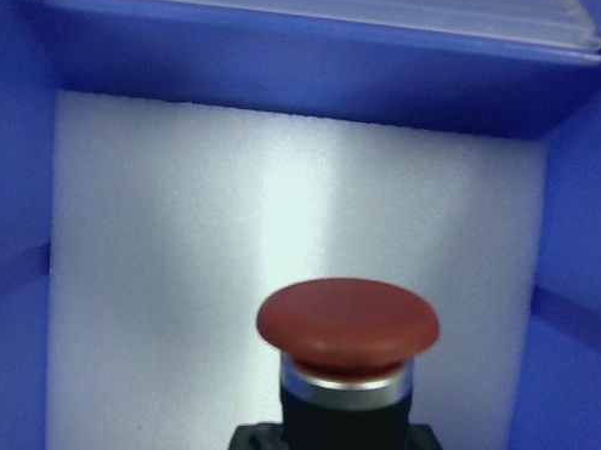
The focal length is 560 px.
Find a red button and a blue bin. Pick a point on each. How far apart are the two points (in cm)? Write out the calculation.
Red button: at (349, 329), depth ≈ 11.9 cm
Blue bin: at (0, 40), depth ≈ 15.1 cm
Gap across the image ≈ 11.6 cm
Depth gap = 15.1 − 11.9 = 3.2 cm
Straight-line distance = √(gap across the image² + depth gap²) = √(11.6² + 3.2²) = 12.0 cm
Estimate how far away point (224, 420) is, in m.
0.214
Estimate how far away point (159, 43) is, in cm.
16.9
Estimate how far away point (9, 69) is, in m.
0.157
